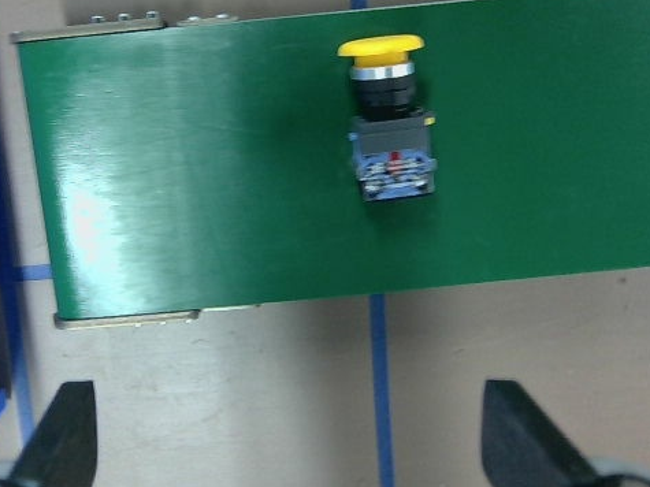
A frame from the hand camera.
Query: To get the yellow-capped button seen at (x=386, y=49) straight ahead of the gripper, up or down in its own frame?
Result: up
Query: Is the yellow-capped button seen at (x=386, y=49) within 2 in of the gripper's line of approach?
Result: Nope.
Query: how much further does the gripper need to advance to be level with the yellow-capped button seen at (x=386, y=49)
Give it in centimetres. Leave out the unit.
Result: 16.8
